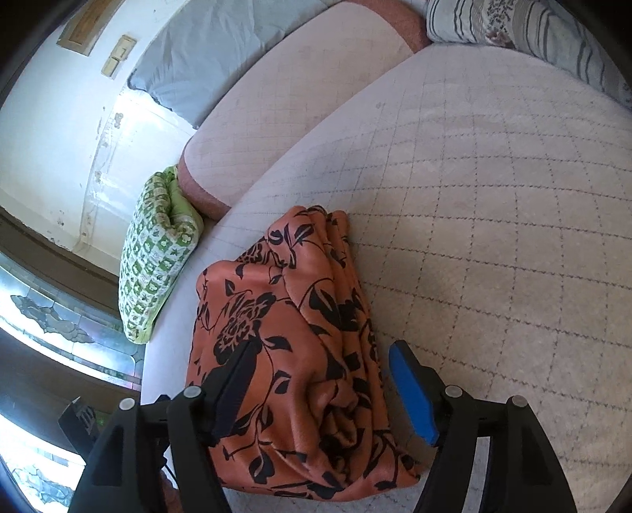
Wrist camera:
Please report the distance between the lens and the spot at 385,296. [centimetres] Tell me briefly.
Roughly 18.3 cm from the viewpoint.

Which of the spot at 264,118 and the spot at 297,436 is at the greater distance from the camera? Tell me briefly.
The spot at 264,118 is deeper.

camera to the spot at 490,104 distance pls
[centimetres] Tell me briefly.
It's about 16.7 cm away.

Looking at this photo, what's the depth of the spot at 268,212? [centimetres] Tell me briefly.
I'd say 39.0 cm.

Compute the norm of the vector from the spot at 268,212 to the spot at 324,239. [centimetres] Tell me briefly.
Around 22.1 cm.

